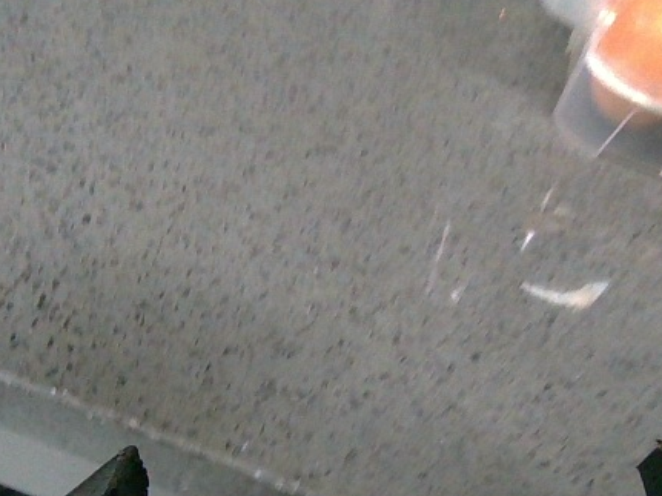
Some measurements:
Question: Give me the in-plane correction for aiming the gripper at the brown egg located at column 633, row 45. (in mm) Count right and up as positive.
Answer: [103, 49]

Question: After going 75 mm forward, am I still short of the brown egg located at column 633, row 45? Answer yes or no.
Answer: Yes.

